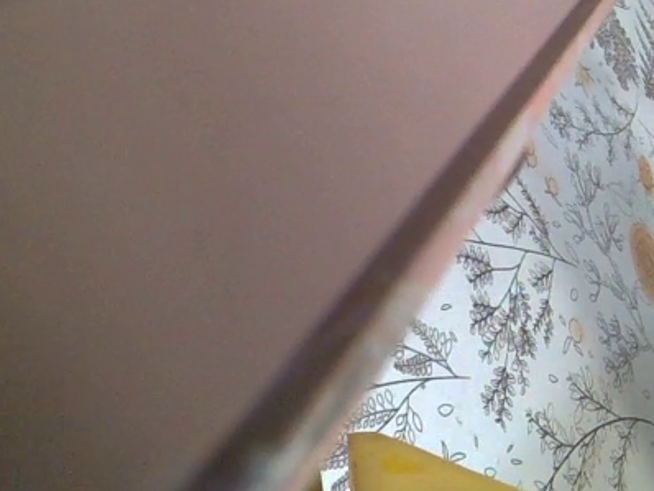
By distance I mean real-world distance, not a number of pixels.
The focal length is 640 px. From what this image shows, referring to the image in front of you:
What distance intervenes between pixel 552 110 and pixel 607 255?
2.50 inches

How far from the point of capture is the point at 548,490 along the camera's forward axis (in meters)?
0.19

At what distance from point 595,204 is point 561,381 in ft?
0.31

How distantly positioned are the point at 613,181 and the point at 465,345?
0.16 m

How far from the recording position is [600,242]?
0.27 m

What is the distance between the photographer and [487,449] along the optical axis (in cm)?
17.4

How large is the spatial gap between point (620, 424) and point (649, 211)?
0.13 m

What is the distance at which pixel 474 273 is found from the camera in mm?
190

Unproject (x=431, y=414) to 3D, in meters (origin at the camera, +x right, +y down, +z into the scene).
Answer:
(0.026, 0.042, 0.161)

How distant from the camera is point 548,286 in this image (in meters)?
0.22

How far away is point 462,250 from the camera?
18.9cm

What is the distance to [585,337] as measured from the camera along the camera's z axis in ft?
0.77

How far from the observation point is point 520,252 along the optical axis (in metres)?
0.21

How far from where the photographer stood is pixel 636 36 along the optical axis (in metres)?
0.39

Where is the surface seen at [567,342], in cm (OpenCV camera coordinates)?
(8.2, 3.3, 22.2)

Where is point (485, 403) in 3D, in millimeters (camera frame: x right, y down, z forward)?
(43, 43, 178)
